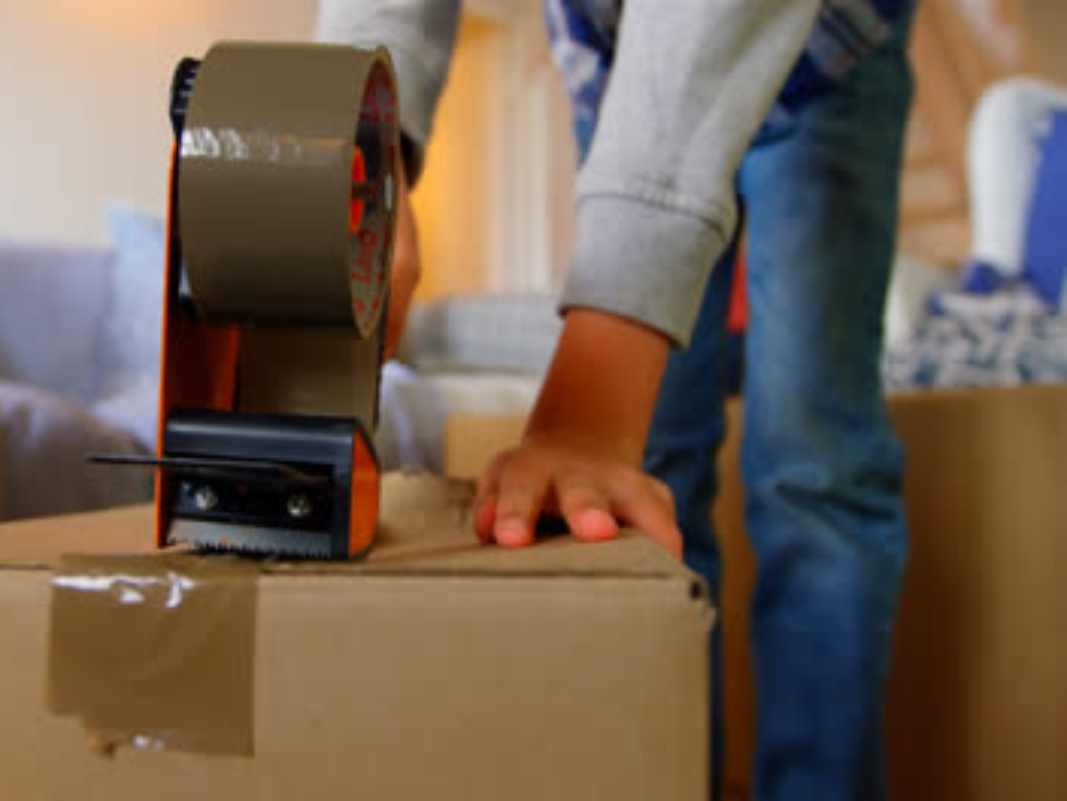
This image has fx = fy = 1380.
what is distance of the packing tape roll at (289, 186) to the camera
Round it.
38 cm.
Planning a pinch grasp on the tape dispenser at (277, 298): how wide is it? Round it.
6 cm.
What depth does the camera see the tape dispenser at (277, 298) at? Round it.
40 cm.
